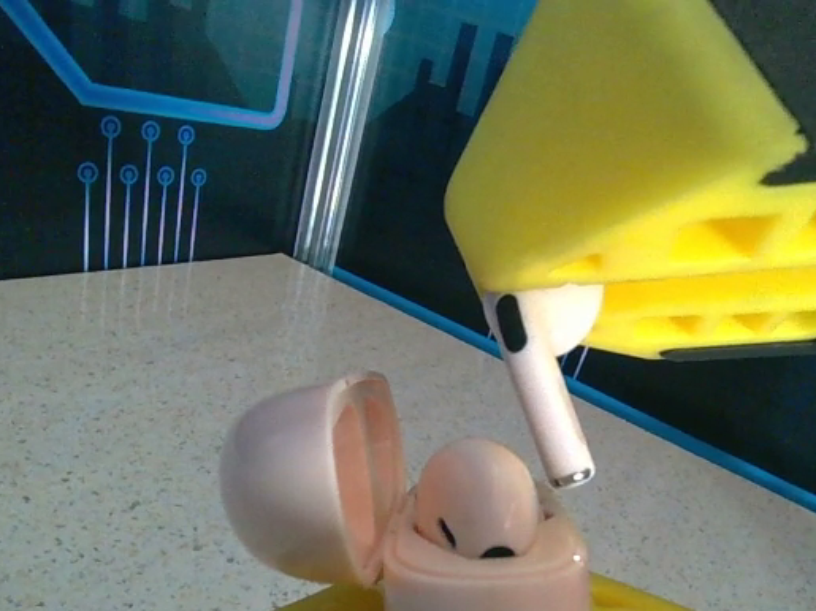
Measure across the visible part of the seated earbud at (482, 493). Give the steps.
Physical size ≈ 1.2 cm
Opposite edges: (457, 553), (503, 447)
Apparent size = √((503 - 457)² + (553 - 447)²) = 116 px
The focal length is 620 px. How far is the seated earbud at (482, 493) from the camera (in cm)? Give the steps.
Distance = focal length · physical size / apparent size = 620 · 1.2 / 116 = 6.4 cm
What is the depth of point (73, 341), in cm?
43.4
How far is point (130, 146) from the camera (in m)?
0.534
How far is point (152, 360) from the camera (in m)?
0.443
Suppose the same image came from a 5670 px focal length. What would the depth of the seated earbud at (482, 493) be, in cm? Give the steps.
Distance = focal length · physical size / apparent size = 5670 · 1.2 / 116 = 58.7 cm
